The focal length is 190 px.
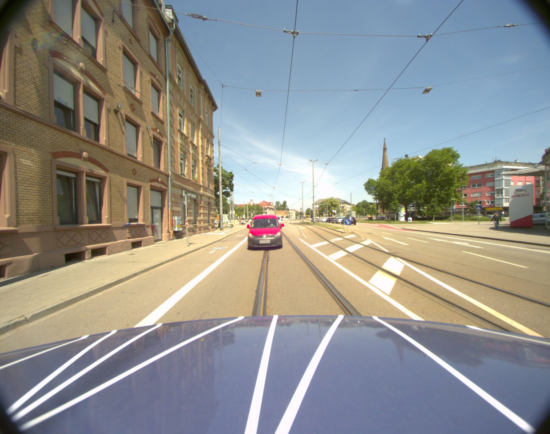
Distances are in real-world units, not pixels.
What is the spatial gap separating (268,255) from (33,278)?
288 inches

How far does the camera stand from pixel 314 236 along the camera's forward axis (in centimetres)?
1559

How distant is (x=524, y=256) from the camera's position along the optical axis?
23.9ft

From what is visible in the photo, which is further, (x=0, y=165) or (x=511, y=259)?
(x=511, y=259)

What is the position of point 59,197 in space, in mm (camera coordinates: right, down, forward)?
(-7627, -766, 6796)

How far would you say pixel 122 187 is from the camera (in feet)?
29.9

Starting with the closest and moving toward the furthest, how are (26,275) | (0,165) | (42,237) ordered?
1. (0,165)
2. (26,275)
3. (42,237)

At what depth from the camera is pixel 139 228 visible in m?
10.2

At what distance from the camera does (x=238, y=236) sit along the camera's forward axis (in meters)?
18.9

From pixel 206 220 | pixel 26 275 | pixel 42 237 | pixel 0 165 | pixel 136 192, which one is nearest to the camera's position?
pixel 0 165

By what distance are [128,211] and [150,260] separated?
3.73m

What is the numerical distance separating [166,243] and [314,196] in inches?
1376

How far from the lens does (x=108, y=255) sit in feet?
26.8

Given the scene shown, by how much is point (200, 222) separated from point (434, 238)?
19384 millimetres

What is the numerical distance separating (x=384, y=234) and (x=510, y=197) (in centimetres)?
1710

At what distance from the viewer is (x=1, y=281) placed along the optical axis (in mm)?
4945

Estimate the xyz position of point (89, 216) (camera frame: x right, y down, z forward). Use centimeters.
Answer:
(-746, -9, 771)

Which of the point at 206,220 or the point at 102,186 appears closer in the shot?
the point at 102,186

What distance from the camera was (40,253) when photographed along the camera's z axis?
5825mm

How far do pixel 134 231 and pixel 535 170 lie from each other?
44.3 meters

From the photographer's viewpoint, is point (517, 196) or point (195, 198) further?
point (517, 196)

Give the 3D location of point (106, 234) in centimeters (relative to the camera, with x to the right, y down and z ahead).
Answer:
(-717, 65, 815)

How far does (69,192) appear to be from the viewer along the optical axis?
699 centimetres
